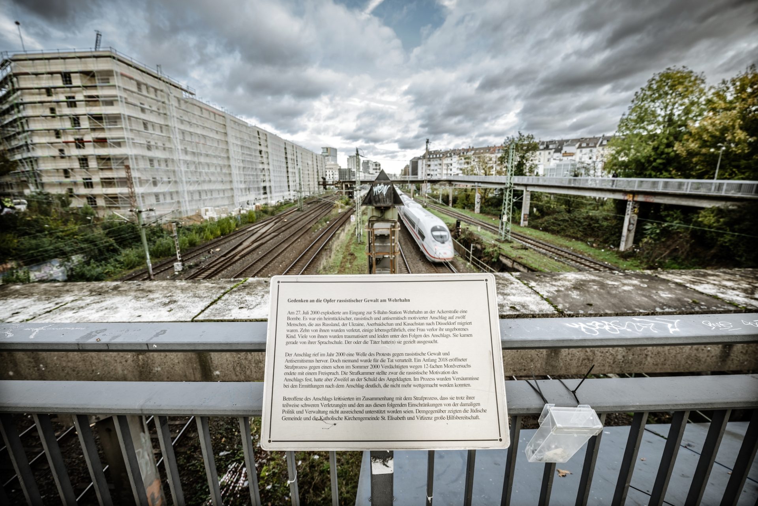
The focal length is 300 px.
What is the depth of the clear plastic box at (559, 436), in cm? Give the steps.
Opposite edges: (528, 461), (594, 410)
Physical size ≈ 29.4 cm
Size in the image = √((594 − 528)² + (461 − 410)²) = 83 px
Depth = focal length × physical size / size in the image = 300 × 29.4 / 83 = 106.3 cm
